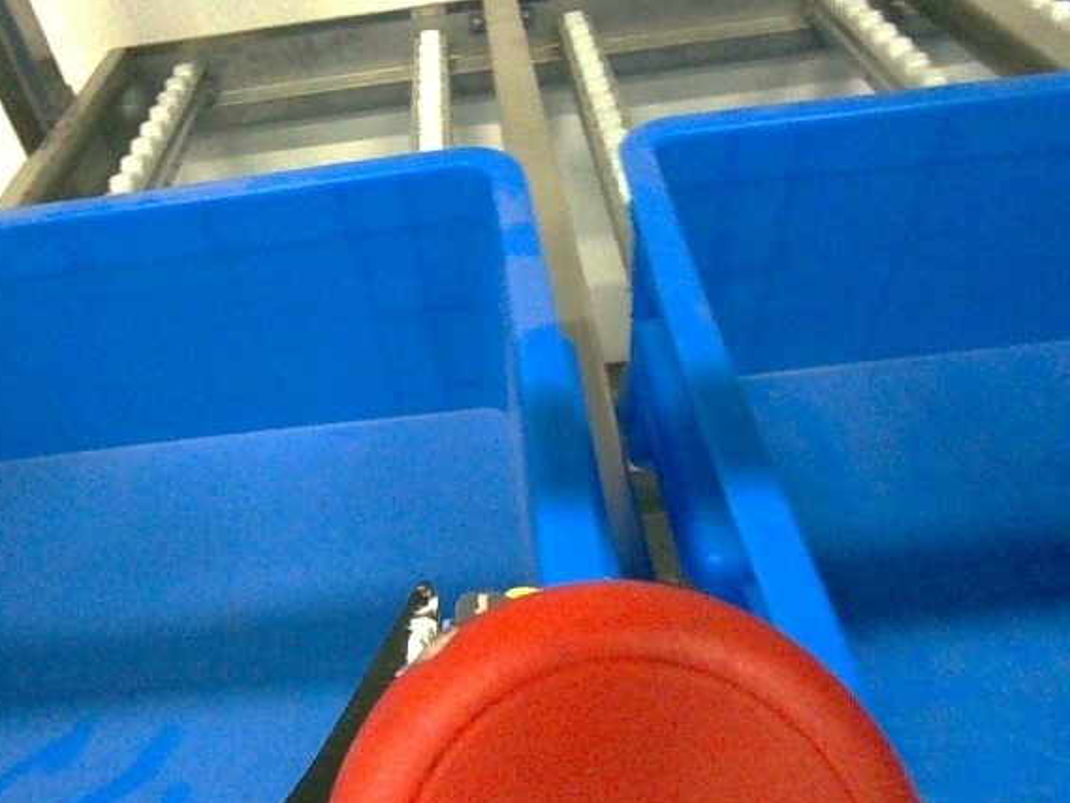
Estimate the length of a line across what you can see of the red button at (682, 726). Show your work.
Actual size ~ 4.8 cm
Edge pixels: (361, 726), (877, 726)
Size in pixels = 877 - 361 = 516 px
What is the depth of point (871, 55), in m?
0.765
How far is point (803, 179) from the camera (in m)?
0.338
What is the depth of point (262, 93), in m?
0.896
